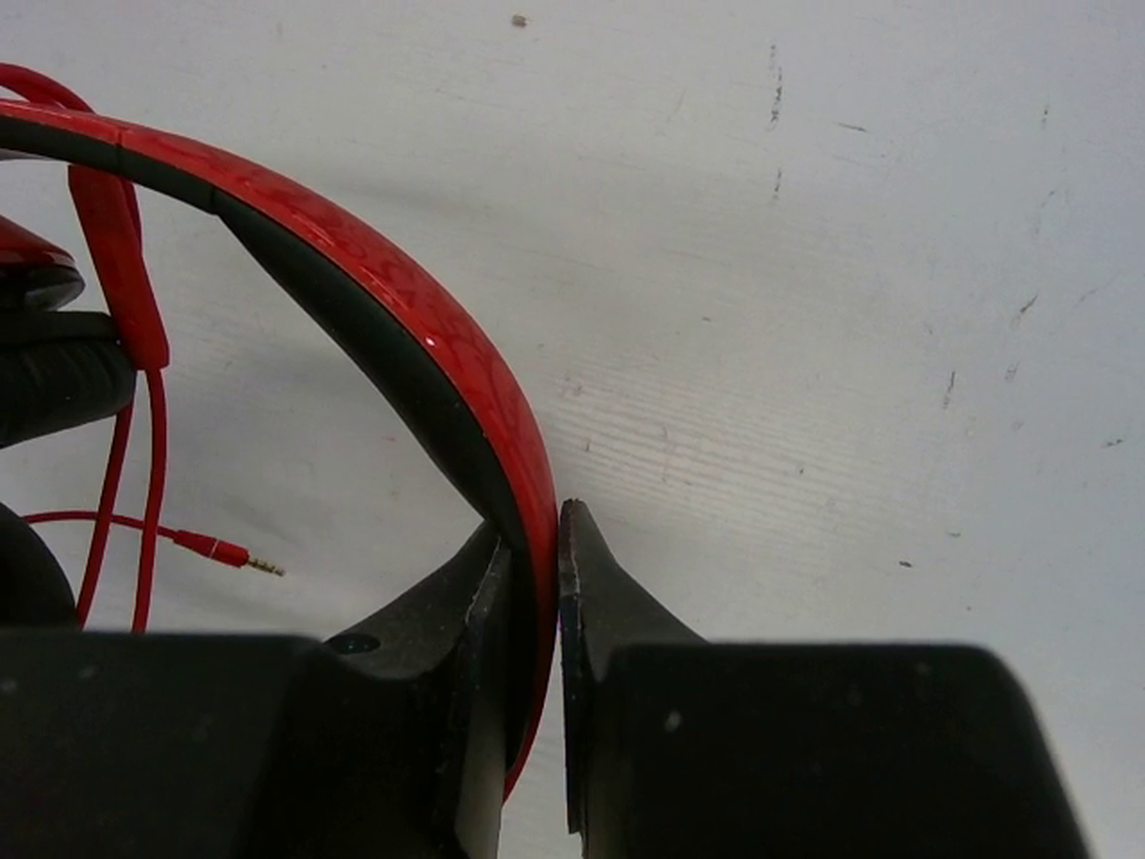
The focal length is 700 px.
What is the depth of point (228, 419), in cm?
28.2
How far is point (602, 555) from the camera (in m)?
0.121
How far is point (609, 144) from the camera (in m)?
0.284
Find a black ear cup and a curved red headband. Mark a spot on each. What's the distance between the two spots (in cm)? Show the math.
Black ear cup: at (65, 371), depth ≈ 12.6 cm
Curved red headband: at (149, 156), depth ≈ 10.3 cm
Offset across the image ≈ 4.2 cm
Depth offset = 12.6 - 10.3 = 2.3 cm
Straight-line distance = √(offset across the image² + depth offset²) = √(4.2² + 2.3²) = 4.8 cm
